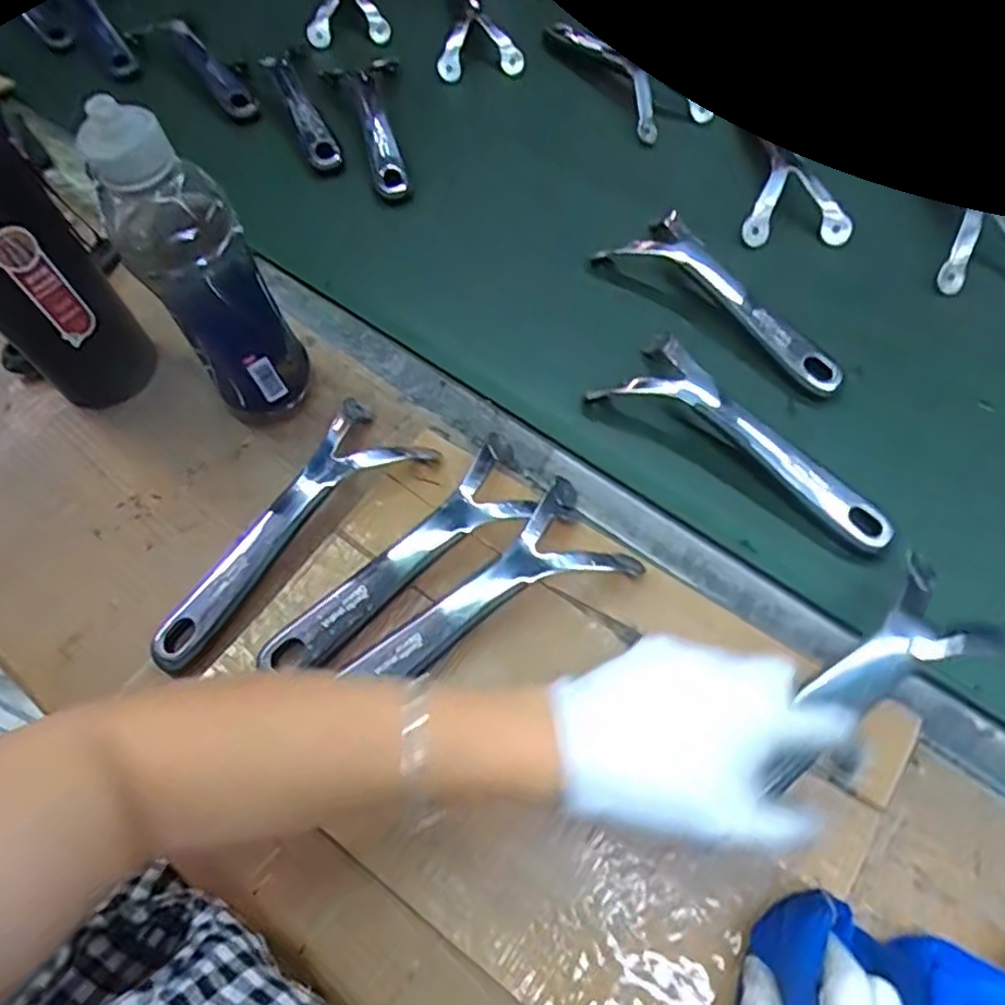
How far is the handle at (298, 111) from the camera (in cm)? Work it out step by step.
Edge pixels: (275, 55), (333, 175)
Real size ≈ 13.6 cm
Size in the image = √((333 - 275)² + (175 - 55)²) = 133 px
Focal length ≈ 690 px
Depth = focal length × real size / size in the image = 690 × 13.6 / 133 = 70.6 cm
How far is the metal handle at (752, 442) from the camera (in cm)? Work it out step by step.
Edge pixels: (590, 390), (884, 551)
Real size ≈ 23.3 cm
Size in the image = √((884 - 590)² + (551 - 390)²) = 335 px
Depth = focal length × real size / size in the image = 690 × 23.3 / 335 = 48.0 cm
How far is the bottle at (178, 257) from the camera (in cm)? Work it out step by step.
Edge pixels: (84, 103), (299, 402)
Real size ≈ 23.6 cm
Size in the image = √((299 - 84)² + (402 - 103)²) = 368 px
Depth = focal length × real size / size in the image = 690 × 23.6 / 368 = 44.3 cm
